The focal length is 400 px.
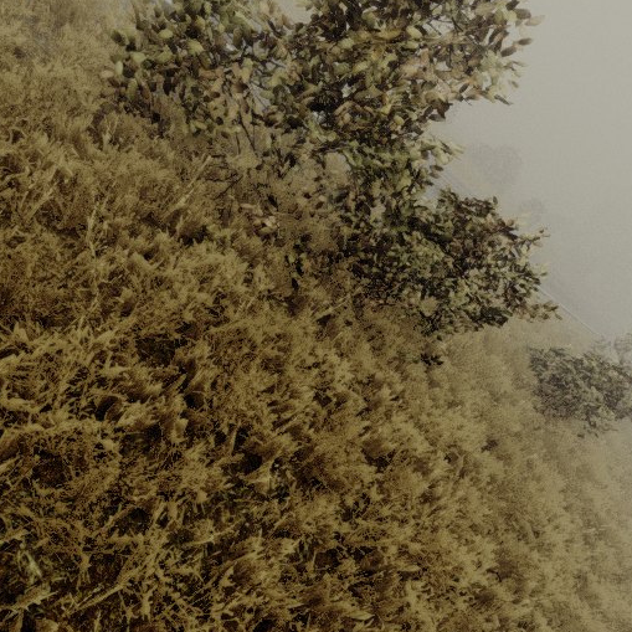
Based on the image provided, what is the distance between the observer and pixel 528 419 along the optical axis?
7567 mm

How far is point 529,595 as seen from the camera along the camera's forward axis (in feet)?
15.0

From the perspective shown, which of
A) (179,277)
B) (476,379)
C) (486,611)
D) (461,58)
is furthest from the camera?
(476,379)

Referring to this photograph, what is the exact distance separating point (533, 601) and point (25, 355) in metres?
5.32

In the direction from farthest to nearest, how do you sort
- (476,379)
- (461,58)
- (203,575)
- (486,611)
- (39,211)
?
(476,379) > (461,58) > (486,611) > (39,211) > (203,575)

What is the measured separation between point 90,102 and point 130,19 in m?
0.84

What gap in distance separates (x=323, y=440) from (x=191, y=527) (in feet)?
4.16

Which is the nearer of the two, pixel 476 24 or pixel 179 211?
pixel 476 24

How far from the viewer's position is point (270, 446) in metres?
3.30

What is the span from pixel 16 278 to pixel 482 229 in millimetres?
4267

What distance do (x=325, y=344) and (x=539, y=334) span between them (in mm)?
10043

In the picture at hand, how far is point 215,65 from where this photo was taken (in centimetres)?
389

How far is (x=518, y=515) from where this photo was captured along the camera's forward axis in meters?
5.14

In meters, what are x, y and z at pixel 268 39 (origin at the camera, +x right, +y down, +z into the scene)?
(-0.51, -3.04, 4.28)

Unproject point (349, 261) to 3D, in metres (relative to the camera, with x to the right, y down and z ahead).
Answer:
(0.46, -0.73, 5.27)

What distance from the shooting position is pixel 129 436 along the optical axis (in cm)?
284

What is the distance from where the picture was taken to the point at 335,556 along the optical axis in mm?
3406

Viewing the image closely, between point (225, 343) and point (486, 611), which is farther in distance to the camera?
point (486, 611)

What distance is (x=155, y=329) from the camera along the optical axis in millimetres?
3234

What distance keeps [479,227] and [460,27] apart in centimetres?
199

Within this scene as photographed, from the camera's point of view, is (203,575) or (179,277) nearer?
(203,575)

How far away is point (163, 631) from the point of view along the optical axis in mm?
2125

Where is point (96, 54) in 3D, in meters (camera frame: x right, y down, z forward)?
(-2.42, -2.90, 4.40)
